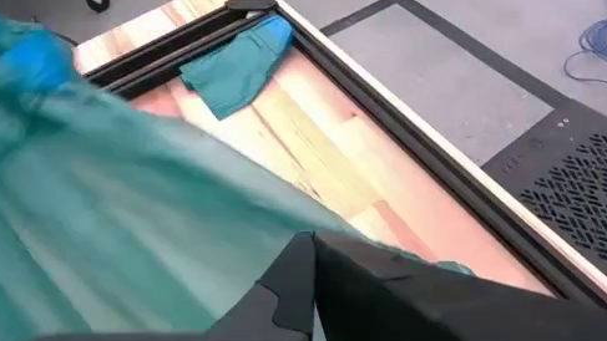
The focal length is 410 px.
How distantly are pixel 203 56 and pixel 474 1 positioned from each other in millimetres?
1655

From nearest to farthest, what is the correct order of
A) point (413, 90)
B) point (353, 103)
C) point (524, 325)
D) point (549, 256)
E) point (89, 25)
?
1. point (524, 325)
2. point (549, 256)
3. point (353, 103)
4. point (413, 90)
5. point (89, 25)

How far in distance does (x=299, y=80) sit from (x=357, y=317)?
46.7 centimetres

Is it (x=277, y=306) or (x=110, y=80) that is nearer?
(x=277, y=306)

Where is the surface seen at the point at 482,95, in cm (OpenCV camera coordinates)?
(64.9, -27.4, 151.8)

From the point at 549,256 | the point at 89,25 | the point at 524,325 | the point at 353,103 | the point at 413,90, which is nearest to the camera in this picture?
the point at 524,325

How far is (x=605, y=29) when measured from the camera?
5.363ft

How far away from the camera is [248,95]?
0.499m

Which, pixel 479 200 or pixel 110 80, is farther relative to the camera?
pixel 110 80

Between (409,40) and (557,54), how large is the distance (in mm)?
543

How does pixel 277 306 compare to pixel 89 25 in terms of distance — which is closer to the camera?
pixel 277 306

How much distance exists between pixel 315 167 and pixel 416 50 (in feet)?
4.656

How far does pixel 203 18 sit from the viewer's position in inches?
22.87

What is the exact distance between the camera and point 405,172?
414mm

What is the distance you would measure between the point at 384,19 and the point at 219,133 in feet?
5.101

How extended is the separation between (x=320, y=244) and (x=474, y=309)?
0.145ft

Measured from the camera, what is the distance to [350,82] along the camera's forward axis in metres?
0.475

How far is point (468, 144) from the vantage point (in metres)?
1.402

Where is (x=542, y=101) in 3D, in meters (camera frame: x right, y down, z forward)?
(0.835, -0.242, 1.475)

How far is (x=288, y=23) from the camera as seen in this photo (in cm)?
53.3

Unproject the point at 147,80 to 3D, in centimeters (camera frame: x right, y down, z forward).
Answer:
(-20.9, -12.1, 52.5)

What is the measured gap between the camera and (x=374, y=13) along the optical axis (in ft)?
6.082

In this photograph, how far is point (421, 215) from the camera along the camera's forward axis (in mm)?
384
